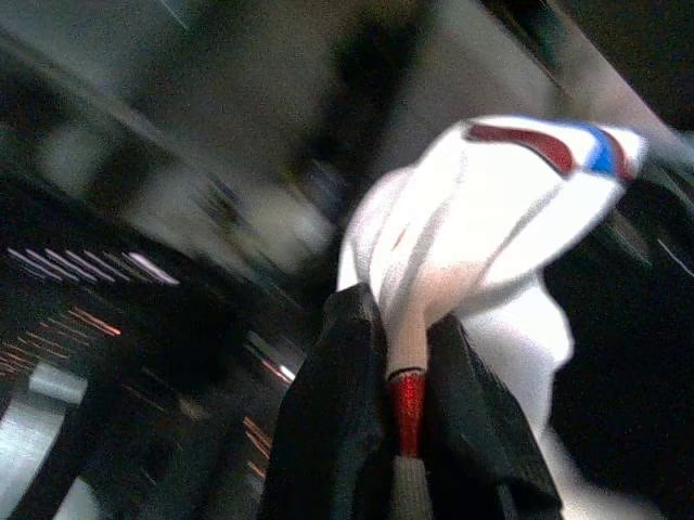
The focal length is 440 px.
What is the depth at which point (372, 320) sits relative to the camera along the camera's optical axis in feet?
0.249

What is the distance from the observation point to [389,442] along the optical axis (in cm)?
6.2

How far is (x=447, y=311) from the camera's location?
80mm

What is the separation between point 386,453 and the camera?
6.0 centimetres

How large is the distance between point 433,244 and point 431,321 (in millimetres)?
15

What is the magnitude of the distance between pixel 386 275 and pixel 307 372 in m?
0.024

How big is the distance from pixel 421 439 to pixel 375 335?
0.68 inches

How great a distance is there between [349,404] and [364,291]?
0.95 inches

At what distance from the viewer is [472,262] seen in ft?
0.281

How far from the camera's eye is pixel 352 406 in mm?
61

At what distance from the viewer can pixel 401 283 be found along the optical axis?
80 millimetres

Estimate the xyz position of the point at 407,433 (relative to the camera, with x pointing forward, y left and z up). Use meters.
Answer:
(0.064, -0.008, -0.026)

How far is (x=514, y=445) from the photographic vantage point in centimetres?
6.1

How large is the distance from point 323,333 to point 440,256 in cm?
2.7

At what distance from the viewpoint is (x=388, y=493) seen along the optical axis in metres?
0.059

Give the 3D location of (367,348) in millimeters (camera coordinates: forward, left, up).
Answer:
(69, -3, -14)

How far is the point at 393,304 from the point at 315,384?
2.1cm

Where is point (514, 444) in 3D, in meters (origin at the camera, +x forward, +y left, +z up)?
(0.061, -0.023, -0.026)
